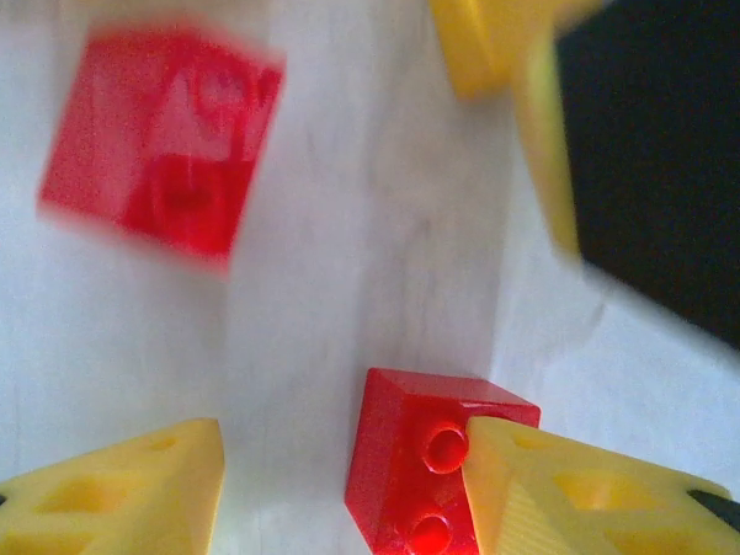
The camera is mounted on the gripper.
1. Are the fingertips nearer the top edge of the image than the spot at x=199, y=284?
No.
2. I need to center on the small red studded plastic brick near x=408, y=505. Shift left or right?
Pretty sure it's right.
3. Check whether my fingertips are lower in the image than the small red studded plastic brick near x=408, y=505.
No.
